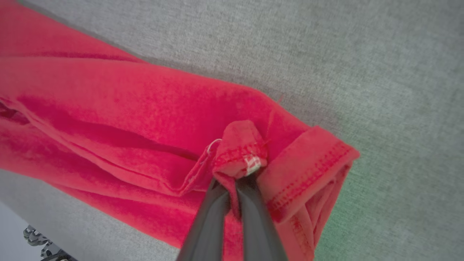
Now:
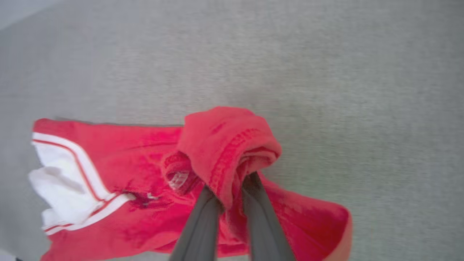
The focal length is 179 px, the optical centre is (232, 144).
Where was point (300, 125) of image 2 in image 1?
[414, 106]
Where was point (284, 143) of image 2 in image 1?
[377, 125]
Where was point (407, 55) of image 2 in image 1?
out of view
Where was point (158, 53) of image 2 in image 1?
out of view
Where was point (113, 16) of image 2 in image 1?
out of view
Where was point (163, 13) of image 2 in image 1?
out of view
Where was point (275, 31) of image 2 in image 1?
out of view
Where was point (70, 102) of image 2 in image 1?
out of view
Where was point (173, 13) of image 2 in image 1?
out of view
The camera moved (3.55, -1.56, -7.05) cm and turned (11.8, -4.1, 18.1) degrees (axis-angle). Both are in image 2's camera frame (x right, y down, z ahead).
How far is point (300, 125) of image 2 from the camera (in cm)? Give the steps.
Same point in image 1: (414, 106)
Lens distortion: too large to triangulate
Depth: about 16.2 cm
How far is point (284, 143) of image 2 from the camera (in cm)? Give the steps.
Same point in image 1: (377, 125)
Lens distortion: small
With the camera's turn undone = (377, 125) rotated by (-11.8, 4.1, -18.1) degrees = (387, 114)
Parallax in x = 387 - 284 = 103 px
Pixels from centre = 387 - 232 = 155 px
Depth = (focal length * move right - pixels from centre * move ahead) / parallax = (179 * 3.55 - 155 * (-7.05)) / 103 = (635.45 - (-1092.75)) / 103 = 1728.2 / 103 = 16.8 cm
